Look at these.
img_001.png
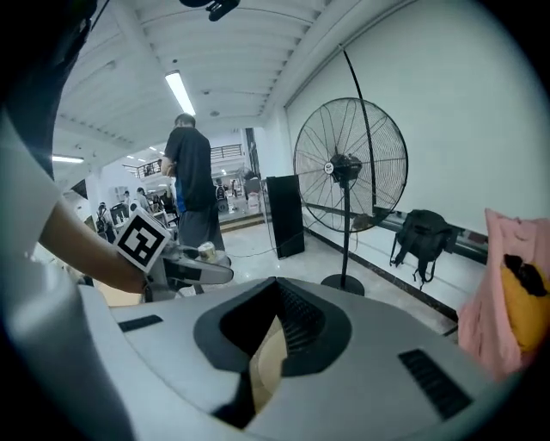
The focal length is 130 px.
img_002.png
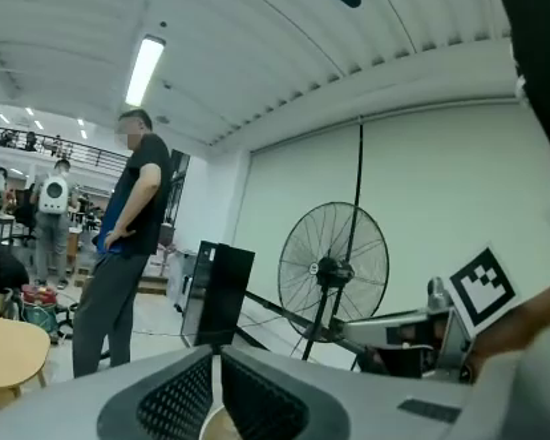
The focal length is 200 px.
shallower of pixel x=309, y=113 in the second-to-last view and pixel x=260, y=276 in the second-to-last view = pixel x=260, y=276 in the second-to-last view
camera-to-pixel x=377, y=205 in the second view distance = 1.9 m
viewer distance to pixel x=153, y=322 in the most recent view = 1.8 m
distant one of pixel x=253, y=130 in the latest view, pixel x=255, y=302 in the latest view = pixel x=253, y=130 in the latest view
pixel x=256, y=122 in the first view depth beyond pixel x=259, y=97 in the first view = 1.0 m
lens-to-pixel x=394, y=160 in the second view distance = 1.9 m
